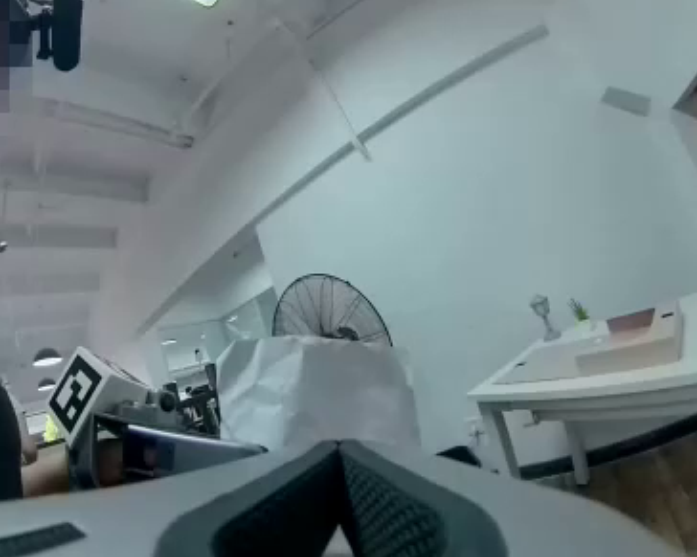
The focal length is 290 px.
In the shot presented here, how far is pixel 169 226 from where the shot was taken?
9.375 ft

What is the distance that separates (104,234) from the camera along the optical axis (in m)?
3.686

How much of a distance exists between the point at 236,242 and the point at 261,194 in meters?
0.516

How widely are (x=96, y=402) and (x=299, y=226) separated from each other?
1803 mm

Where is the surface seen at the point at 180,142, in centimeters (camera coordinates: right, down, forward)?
(-164.8, -135.5, 248.6)

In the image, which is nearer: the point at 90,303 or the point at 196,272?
the point at 196,272

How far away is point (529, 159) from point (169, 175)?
3.390 metres

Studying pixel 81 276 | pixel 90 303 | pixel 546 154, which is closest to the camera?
pixel 546 154

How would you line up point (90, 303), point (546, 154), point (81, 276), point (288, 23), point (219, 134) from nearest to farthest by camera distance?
point (546, 154)
point (288, 23)
point (219, 134)
point (81, 276)
point (90, 303)

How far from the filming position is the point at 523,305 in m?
1.202

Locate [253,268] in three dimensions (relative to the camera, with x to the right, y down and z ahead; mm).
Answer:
(-1016, -106, 3014)

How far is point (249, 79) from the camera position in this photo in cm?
214.0

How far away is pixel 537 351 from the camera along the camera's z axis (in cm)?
93.7

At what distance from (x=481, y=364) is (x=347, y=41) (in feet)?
7.006

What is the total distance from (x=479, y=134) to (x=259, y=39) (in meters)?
1.734

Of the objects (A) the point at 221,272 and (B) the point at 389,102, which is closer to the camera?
(B) the point at 389,102

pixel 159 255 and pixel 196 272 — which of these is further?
pixel 159 255

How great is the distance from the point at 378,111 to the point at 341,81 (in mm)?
396

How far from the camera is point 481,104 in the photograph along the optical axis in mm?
1270

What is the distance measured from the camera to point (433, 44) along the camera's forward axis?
1.339m

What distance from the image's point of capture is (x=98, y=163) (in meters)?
2.506

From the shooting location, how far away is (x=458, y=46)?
1.268 meters

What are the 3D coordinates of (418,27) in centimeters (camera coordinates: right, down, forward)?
(40.9, -147.4, 137.5)
